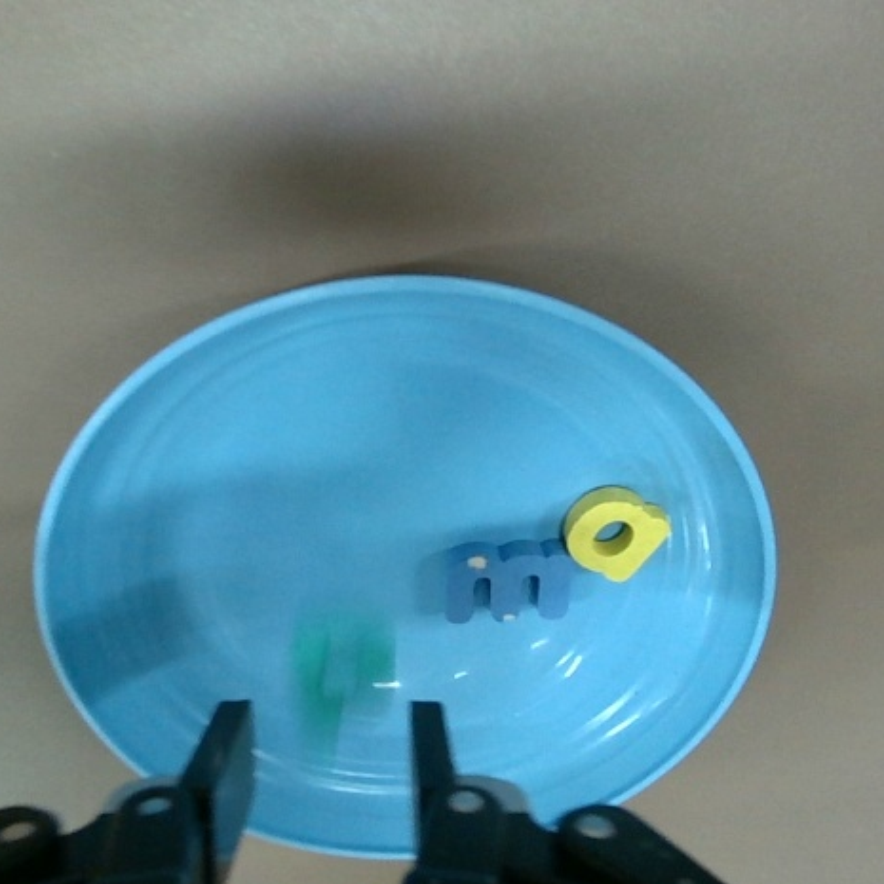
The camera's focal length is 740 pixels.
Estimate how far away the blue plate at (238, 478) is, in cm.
19.1
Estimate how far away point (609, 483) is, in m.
0.199
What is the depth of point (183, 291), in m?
0.182
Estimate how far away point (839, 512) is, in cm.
21.2
